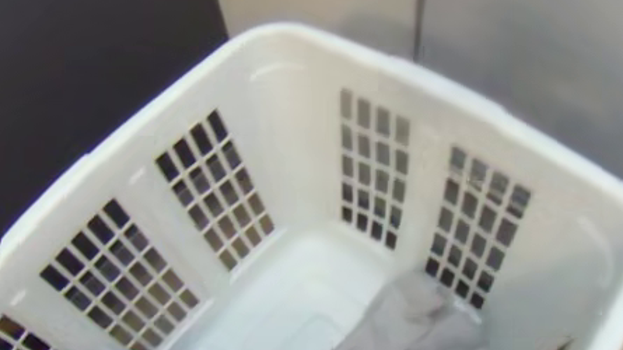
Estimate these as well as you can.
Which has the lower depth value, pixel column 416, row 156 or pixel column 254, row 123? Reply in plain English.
Pixel column 416, row 156 is closer.
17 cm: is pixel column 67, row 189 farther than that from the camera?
Yes.
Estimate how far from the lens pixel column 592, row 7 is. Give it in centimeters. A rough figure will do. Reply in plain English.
Depth: 46 cm.
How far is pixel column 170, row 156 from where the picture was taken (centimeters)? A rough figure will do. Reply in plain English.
44 cm.
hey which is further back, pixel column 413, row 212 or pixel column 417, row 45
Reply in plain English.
I'd go with pixel column 417, row 45.
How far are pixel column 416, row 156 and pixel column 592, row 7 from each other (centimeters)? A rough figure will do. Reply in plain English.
Around 29 cm, point to point.
